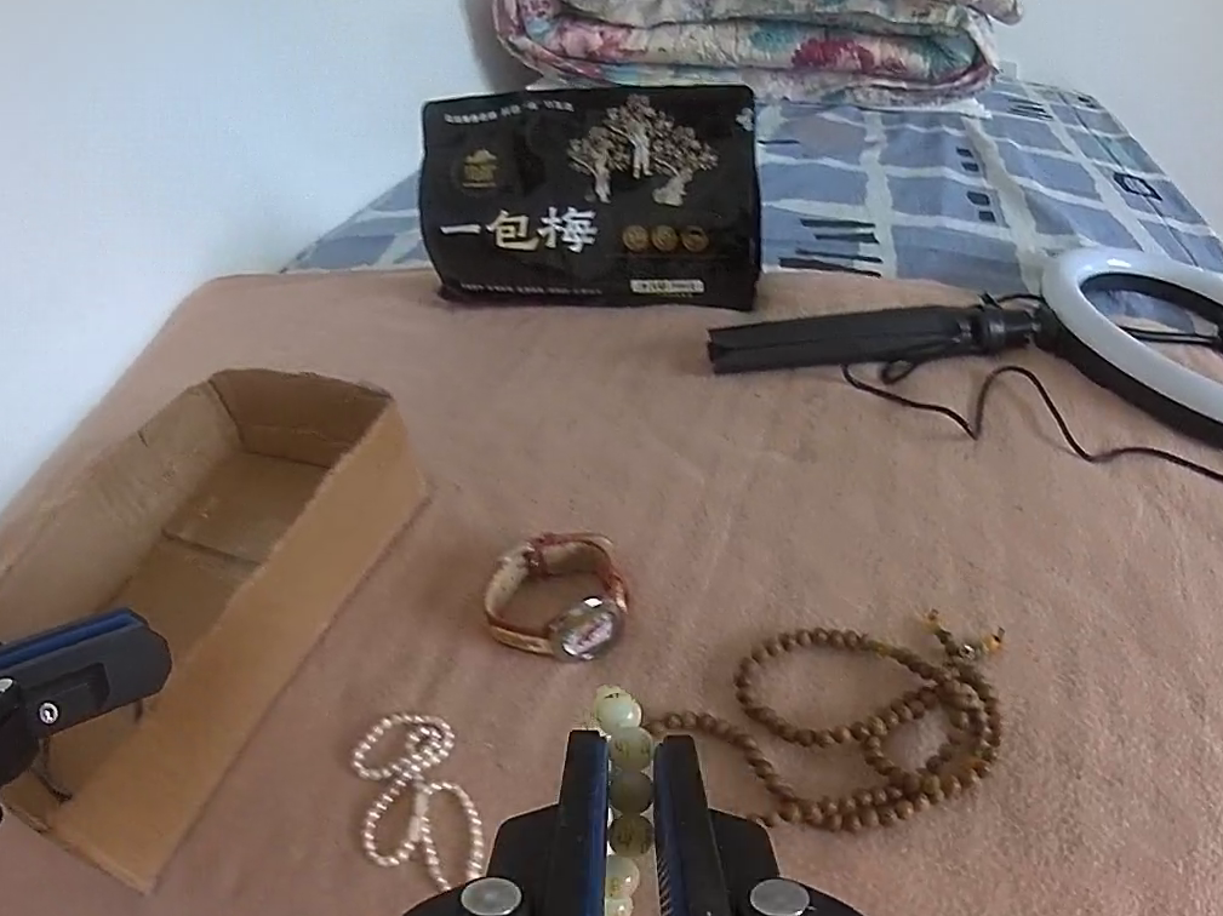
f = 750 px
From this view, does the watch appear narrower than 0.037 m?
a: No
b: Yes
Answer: a: No
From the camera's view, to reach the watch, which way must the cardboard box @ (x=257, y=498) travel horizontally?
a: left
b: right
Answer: b: right
